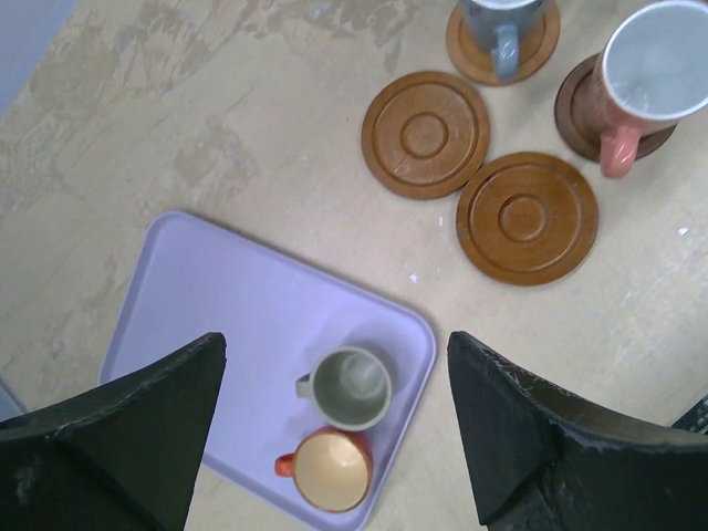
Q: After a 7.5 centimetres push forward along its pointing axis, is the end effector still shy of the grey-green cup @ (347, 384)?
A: yes
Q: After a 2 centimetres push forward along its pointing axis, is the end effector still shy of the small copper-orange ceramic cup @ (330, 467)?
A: yes
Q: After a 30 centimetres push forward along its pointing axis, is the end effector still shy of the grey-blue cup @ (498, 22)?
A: no
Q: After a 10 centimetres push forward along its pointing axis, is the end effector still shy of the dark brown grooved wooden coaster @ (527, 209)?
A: yes
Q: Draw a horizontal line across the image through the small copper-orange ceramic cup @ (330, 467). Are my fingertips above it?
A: yes
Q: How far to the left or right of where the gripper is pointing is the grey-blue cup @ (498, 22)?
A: right: 10.4 centimetres
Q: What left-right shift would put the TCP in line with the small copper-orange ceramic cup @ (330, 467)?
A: left: 1.5 centimetres
